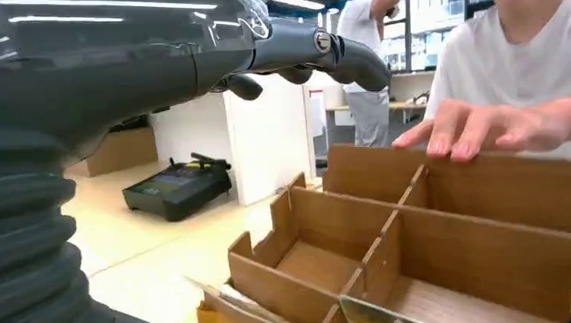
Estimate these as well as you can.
measured distance the spot at pixel (276, 301) to the spot at pixel (390, 224) (mm) = 86
the spot at pixel (396, 266) distance from lens (mm) = 216
estimated depth of the spot at pixel (426, 260) (mm) = 207
closer to camera (the spot at pixel (339, 158) vs the spot at pixel (474, 150)) = spot at pixel (474, 150)
depth to the spot at pixel (276, 301) (mm) = 207
camera range to the spot at pixel (390, 224) (mm) = 201
the spot at pixel (388, 247) camera depth (mm) = 203
